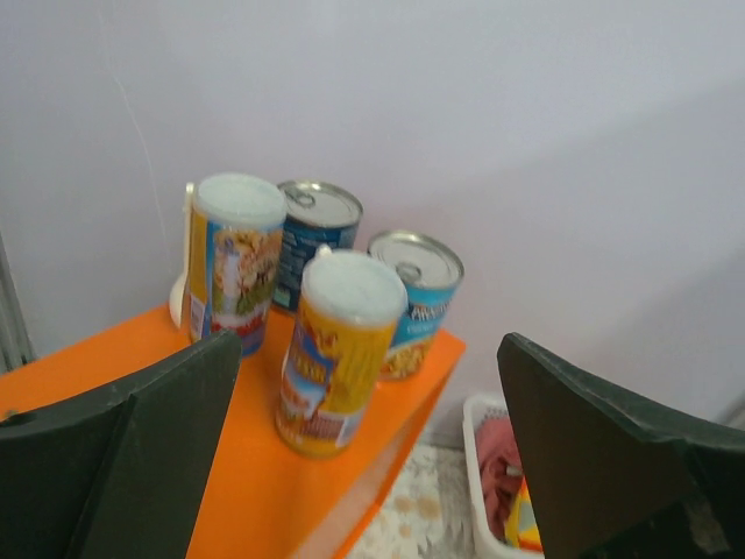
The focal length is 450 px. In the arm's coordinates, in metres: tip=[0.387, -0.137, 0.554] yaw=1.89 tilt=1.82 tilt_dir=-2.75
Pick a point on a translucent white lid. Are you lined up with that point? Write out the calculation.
Translucent white lid: at (350, 285)
Where the gripper would land if it went straight down: below the picture
Error right in the picture ≈ 0.007 m
Error up in the picture ≈ 0.113 m
Picture right, in the arm's axes = (cos(yaw), sin(yaw)) = (cos(1.89), sin(1.89)) = (-0.314, 0.949)
Picture up, in the arm's axes = (-sin(yaw), cos(yaw)) = (-0.949, -0.314)
Move = error right · picture right + error up · picture up = 0.007 · (-0.314, 0.949) + 0.113 · (-0.949, -0.314) = (-0.109, -0.029) m
Target = tip + move = (0.387, -0.137) + (-0.109, -0.029) = (0.278, -0.166) m
Length of the move = √((-0.109)² + (-0.029)²) = 0.113 m
Lined up (within 0.02 m)? 0.113 ≥ 0.02, so no
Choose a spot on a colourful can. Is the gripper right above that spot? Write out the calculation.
Colourful can: at (431, 270)
Where the gripper would land if it went straight down: below the picture
Error right in the picture ≈ 0.080 m
Error up in the picture ≈ 0.205 m
Picture right, in the arm's axes = (cos(yaw), sin(yaw)) = (cos(1.89), sin(1.89)) = (-0.314, 0.949)
Picture up, in the arm's axes = (-sin(yaw), cos(yaw)) = (-0.949, -0.314)
Move = error right · picture right + error up · picture up = 0.080 · (-0.314, 0.949) + 0.205 · (-0.949, -0.314) = (-0.220, 0.012) m
Target = tip + move = (0.387, -0.137) + (-0.220, 0.012) = (0.167, -0.125) m
Length of the move = √((-0.220)² + 0.012²) = 0.220 m
Lined up (within 0.02 m)? 0.220 ≥ 0.02, so no
